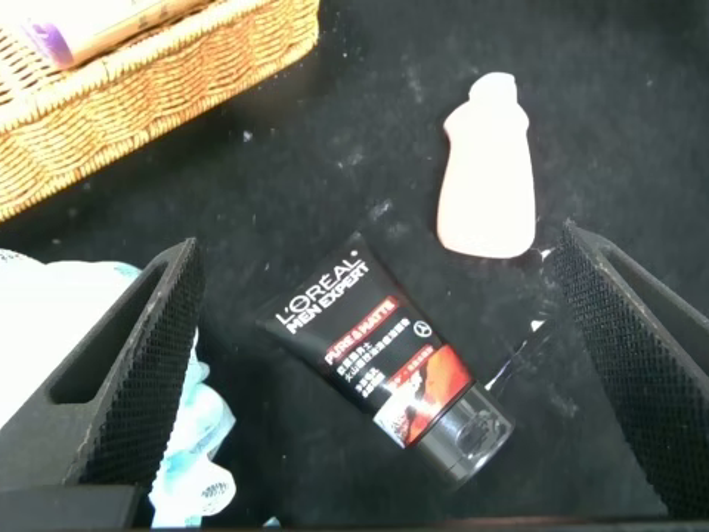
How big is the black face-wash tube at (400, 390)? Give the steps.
Real size ≈ 12.1 cm
Endpoints: (310, 279), (470, 476)
Size in pixels = √((470 − 310)² + (476 − 279)²) = 254 px
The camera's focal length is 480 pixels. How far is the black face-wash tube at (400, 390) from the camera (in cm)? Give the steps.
Distance = focal length × real size ÷ size in pixels = 480 × 12.1 ÷ 254 = 22.9 cm
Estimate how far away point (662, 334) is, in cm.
8.2
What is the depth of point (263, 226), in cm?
26.4
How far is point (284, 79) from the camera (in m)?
0.294
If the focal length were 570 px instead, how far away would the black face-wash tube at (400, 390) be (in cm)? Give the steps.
Distance = focal length × real size ÷ size in pixels = 570 × 12.1 ÷ 254 = 27.2 cm
